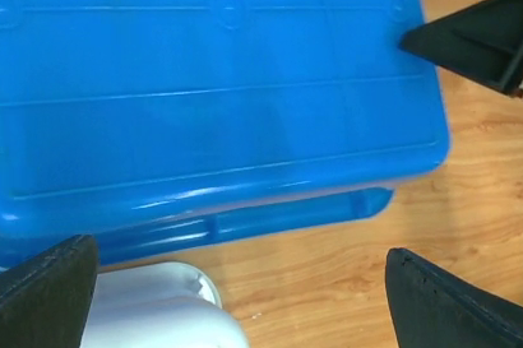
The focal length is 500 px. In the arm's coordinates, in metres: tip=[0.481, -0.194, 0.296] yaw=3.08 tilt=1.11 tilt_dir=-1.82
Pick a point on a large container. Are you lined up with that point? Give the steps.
Large container: pixel (166, 65)
Spot straight below the gripper: (125, 276)
Gap right in the picture ~ 0.001 m
Gap up in the picture ~ 0.125 m
Picture right, in the arm's axes = (cos(yaw), sin(yaw)) = (cos(3.08), sin(3.08)) = (-0.998, 0.062)
Picture up, in the arm's axes = (-sin(yaw), cos(yaw)) = (-0.062, -0.998)
Move = gap right * picture right + gap up * picture up = 0.001 * (-0.998, 0.062) + 0.125 * (-0.062, -0.998) = (-0.009, -0.125) m
Goal = tip + move = (0.481, -0.194) + (-0.009, -0.125) = (0.472, -0.319) m
Distance to move = sqrt((-0.009)**2 + (-0.125)**2) = 0.125 m
Lined up (within 0.02 m)? 0.125 >= 0.02, so no
